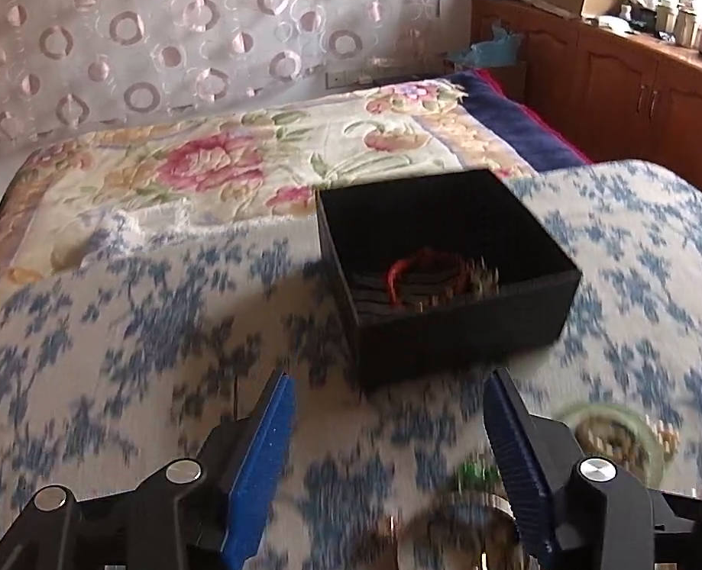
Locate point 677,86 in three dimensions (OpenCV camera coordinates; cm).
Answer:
(100.1, -61.0, 109.7)

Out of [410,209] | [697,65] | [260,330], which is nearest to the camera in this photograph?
[260,330]

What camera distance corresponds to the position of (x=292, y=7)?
5.782 ft

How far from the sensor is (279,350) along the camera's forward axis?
11.13 inches

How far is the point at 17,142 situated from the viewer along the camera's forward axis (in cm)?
167.7

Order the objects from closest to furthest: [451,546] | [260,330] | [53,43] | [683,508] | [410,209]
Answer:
1. [683,508]
2. [451,546]
3. [260,330]
4. [410,209]
5. [53,43]

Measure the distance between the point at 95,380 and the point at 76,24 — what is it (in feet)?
6.342

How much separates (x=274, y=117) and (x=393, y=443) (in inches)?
46.60

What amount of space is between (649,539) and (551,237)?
22.7 centimetres

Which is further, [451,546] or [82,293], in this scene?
[82,293]

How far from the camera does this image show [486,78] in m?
1.398

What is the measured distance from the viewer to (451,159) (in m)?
1.048

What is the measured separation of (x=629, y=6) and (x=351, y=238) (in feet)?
5.913

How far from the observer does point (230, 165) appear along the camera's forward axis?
1.084 m

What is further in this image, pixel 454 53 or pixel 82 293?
pixel 454 53

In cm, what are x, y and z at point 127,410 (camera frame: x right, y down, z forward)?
(-13.4, 7.5, 25.0)

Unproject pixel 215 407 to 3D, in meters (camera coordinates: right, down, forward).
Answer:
(-0.077, 0.069, 0.252)

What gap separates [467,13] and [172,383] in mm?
2290

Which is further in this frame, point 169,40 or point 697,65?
point 169,40

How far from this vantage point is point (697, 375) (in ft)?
0.779

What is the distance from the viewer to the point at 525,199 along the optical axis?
1.293 feet

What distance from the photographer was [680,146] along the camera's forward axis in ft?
3.826

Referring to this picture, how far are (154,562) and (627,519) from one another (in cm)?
7.3
